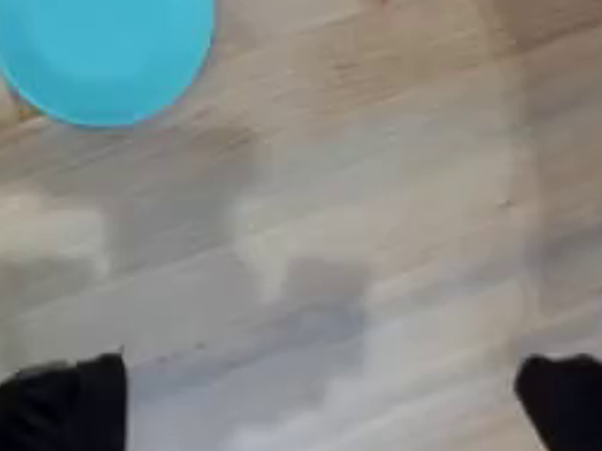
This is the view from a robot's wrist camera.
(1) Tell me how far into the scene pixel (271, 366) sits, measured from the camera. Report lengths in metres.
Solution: 0.467
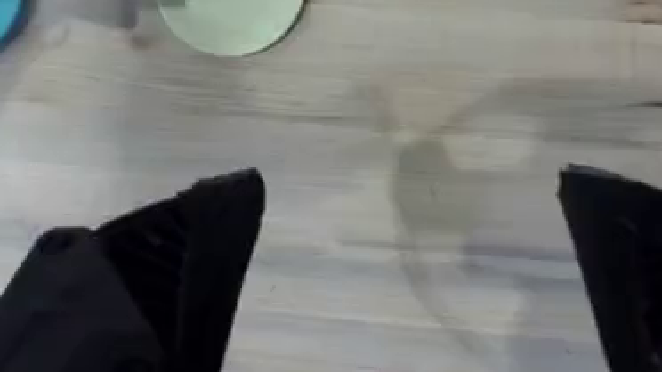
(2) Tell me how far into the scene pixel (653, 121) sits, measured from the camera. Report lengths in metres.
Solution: 0.451
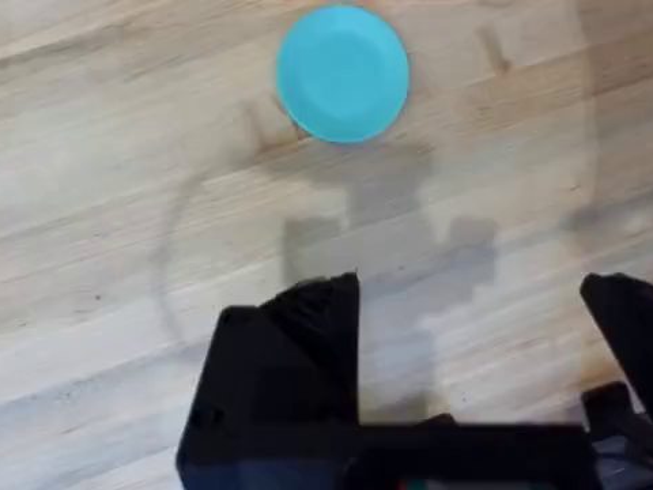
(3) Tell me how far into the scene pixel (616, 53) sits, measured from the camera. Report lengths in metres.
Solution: 0.442
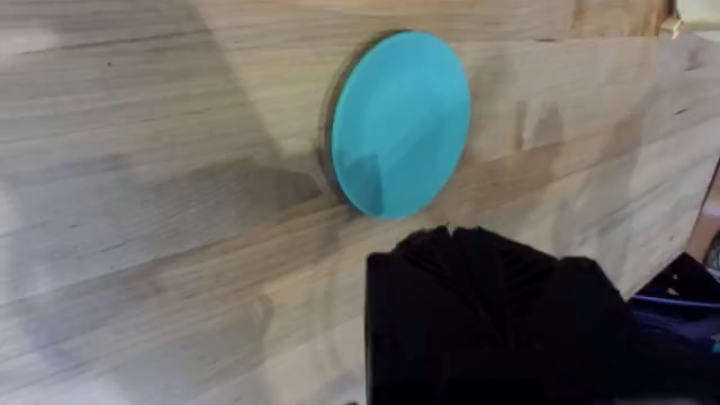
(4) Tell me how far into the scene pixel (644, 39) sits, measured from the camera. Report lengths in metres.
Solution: 0.438
